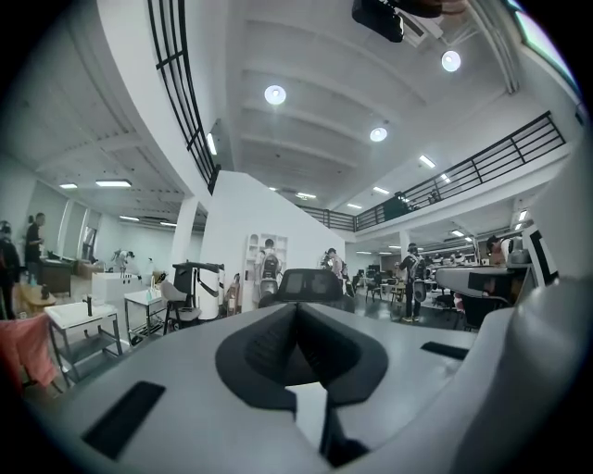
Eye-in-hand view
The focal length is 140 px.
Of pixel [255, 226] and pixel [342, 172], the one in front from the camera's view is pixel [255, 226].
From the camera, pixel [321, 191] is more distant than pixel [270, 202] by 3.82 m.
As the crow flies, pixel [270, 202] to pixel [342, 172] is 4.75 m.
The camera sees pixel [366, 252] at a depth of 5.98 m.
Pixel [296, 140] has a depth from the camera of 5.18 m.
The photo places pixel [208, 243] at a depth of 3.18 m.
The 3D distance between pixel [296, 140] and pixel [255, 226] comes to 4.14 m.
